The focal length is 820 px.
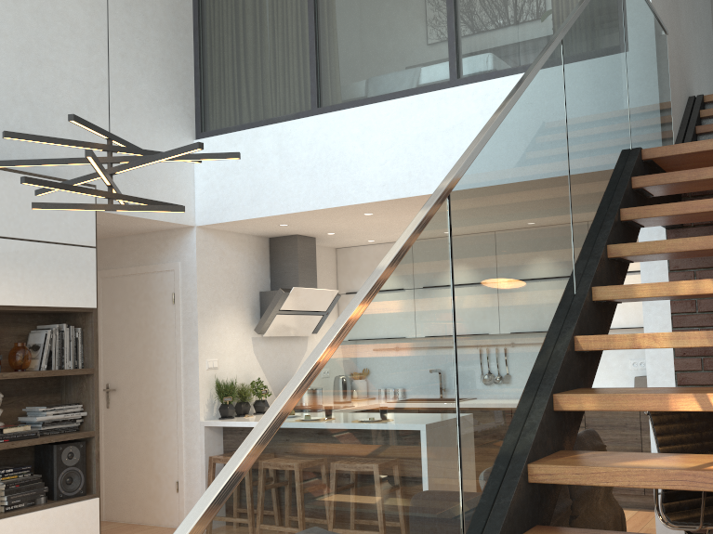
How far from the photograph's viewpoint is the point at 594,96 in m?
3.35

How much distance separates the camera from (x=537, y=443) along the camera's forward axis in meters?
2.32

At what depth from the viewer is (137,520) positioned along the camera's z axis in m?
6.79

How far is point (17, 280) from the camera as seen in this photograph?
482 cm

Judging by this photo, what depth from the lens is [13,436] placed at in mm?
4755

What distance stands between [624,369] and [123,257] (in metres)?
4.45

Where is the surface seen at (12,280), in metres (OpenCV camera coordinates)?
(-1.97, 0.08, 4.80)

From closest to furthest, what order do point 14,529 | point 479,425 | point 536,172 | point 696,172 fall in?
point 479,425 < point 536,172 < point 696,172 < point 14,529

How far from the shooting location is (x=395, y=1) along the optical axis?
19.3 feet

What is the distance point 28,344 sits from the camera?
203 inches

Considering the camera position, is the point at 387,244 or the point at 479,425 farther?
the point at 387,244

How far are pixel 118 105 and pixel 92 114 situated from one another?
0.89 ft

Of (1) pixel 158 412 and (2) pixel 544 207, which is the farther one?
(1) pixel 158 412

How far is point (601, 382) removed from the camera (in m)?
7.26

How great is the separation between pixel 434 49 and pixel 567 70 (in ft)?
9.13

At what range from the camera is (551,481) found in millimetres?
2196

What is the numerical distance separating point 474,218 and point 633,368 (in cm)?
548

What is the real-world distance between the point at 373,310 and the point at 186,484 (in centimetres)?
532

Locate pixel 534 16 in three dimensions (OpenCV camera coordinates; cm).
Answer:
(115, -162, 533)

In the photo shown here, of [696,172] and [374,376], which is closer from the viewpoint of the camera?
[374,376]

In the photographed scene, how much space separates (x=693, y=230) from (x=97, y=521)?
4.01m

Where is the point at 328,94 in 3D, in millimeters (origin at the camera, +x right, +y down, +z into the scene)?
(-204, -1275, 6131)

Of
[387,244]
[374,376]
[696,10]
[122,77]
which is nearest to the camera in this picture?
[374,376]
